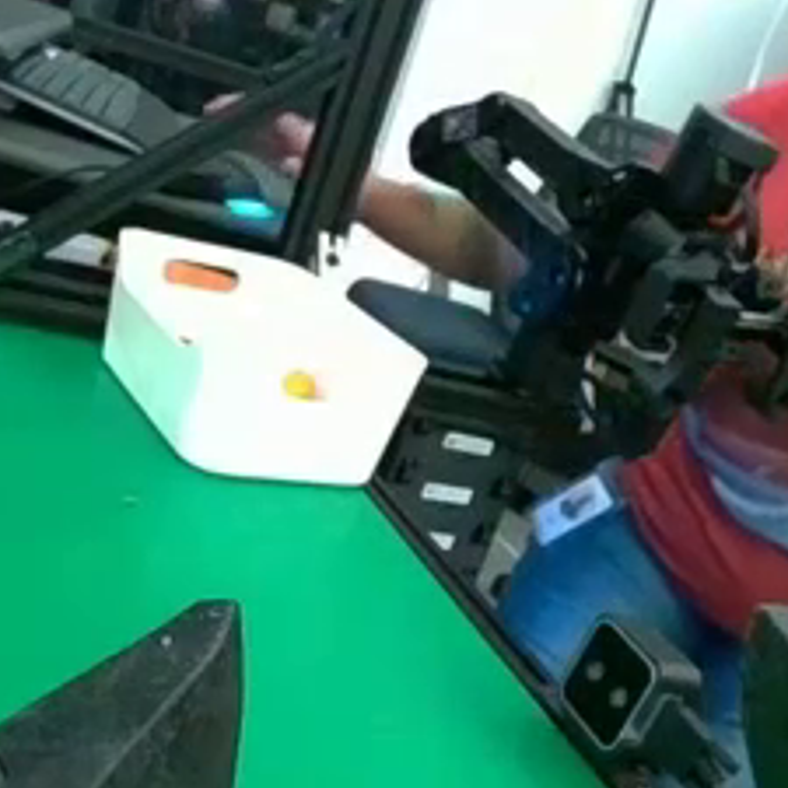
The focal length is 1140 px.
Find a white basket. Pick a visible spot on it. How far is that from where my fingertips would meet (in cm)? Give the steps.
Where the fingertips would meet: pixel (486, 655), depth ≈ 11.0 cm
White basket: pixel (267, 372), depth ≈ 61.6 cm
Forward = object depth − fingertip depth = 61.6 − 11.0 = 50.6 cm
Right of the fingertips ≈ -7.1 cm
Down from the fingertips ≈ -6.5 cm
Distance = √(forward² + right² + down²) = √(50.6² + (-7.1)² + (-6.5)²) = 51.5 cm
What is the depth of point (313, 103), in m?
0.79
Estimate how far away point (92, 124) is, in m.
1.12
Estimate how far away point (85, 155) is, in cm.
106.7
